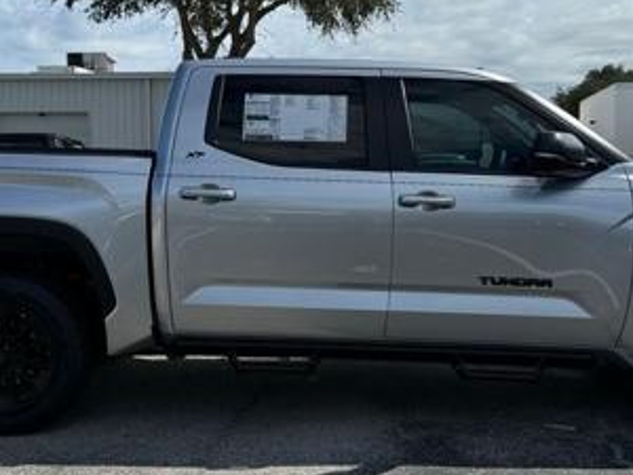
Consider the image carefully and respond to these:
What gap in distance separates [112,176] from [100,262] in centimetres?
46

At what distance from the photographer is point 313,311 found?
5315mm

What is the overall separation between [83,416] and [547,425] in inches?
104

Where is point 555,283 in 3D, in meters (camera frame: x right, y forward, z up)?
(1.24, 5.22, -0.24)

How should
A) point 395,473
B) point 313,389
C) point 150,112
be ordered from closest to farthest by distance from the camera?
1. point 395,473
2. point 313,389
3. point 150,112

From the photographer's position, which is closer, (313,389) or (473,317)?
(473,317)

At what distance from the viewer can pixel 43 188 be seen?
5.37m

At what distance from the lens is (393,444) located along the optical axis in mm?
5324

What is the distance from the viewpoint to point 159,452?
5.26m

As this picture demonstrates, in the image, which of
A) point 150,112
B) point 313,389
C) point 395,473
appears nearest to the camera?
point 395,473

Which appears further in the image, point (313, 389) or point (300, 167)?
point (313, 389)

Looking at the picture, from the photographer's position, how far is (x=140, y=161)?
5413 millimetres

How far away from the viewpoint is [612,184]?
521 centimetres

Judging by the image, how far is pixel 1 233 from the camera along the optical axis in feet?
17.7

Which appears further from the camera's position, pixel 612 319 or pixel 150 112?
pixel 150 112

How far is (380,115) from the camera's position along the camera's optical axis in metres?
5.40

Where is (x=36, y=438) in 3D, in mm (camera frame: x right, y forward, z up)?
(-1488, 5465, -1064)

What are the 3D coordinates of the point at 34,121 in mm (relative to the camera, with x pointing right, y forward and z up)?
(-7276, 26067, 3010)

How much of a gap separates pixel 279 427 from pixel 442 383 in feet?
4.51

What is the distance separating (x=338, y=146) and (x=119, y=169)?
1177mm

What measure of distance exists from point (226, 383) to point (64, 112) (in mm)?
20602

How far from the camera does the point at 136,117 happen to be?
2547cm

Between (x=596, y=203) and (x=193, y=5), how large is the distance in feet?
65.1
